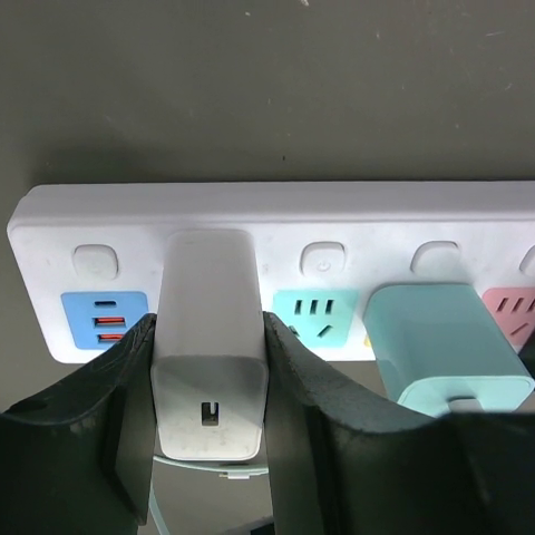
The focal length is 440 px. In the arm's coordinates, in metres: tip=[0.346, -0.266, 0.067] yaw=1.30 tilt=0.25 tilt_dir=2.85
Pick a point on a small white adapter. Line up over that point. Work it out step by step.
Small white adapter: at (210, 372)
Spot straight below the gripper: (210, 324)
Gap right in the image ~ 0.000 m
Gap up in the image ~ 0.012 m (measured in the arm's xy plane; from this camera angle, the point appears below the landing spot)
Image right, in the arm's axes = (cos(yaw), sin(yaw)) = (cos(1.30), sin(1.30)) = (0.267, 0.964)
Image up, in the arm's axes = (-sin(yaw), cos(yaw)) = (-0.964, 0.267)
Move = gap right * image right + gap up * image up = 0.000 * (0.267, 0.964) + 0.012 * (-0.964, 0.267) = (-0.012, 0.003) m
Target = tip + move = (0.346, -0.266) + (-0.012, 0.003) = (0.334, -0.263) m
Distance to move = sqrt((-0.012)**2 + 0.003**2) = 0.012 m
Lined up before moving (within 0.02 m)? 0.012 < 0.02, so yes
